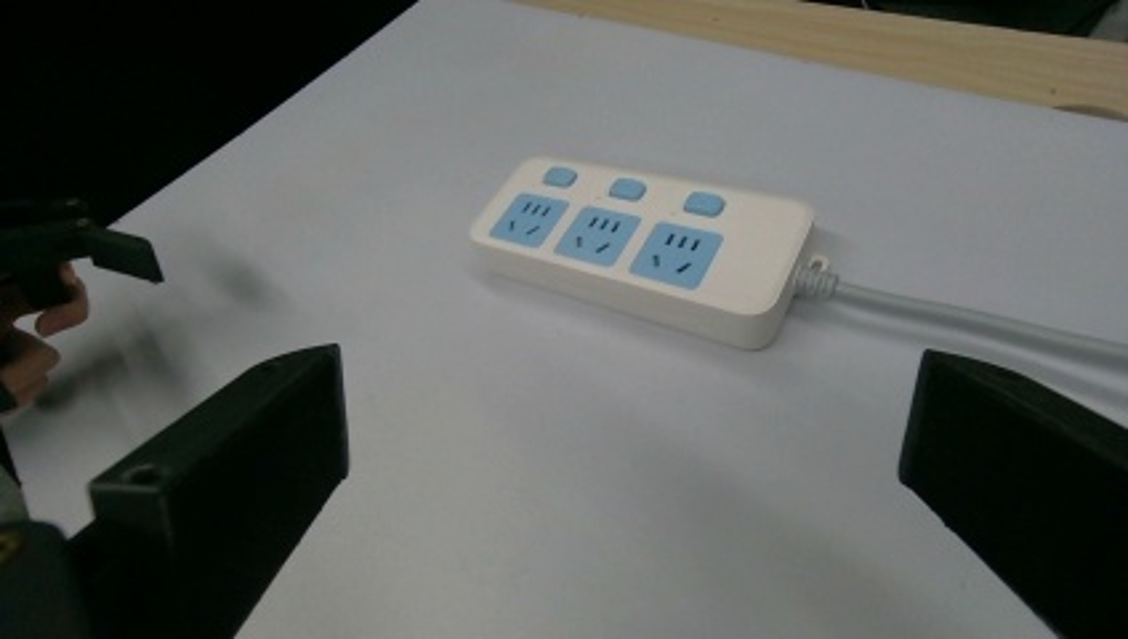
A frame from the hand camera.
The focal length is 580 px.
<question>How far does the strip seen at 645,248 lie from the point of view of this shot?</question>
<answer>Approximately 27.2 cm.</answer>
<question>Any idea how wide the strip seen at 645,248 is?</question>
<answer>Something like 7.4 cm.</answer>
